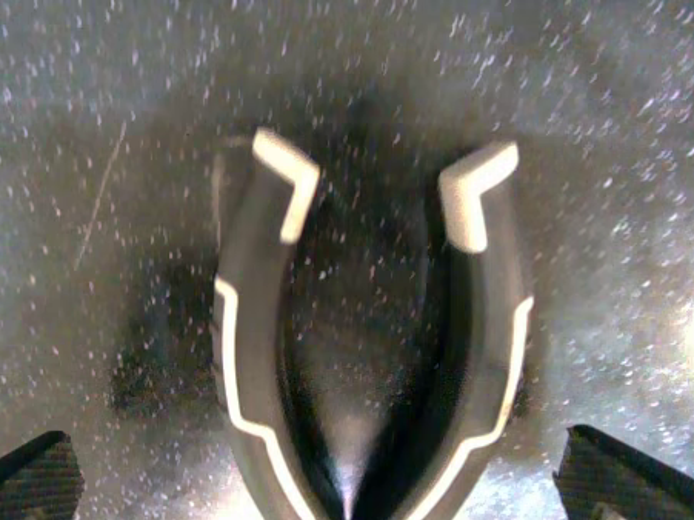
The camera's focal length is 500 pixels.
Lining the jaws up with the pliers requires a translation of 0.019m to the right and 0.011m down.
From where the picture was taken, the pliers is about 0.099m away.
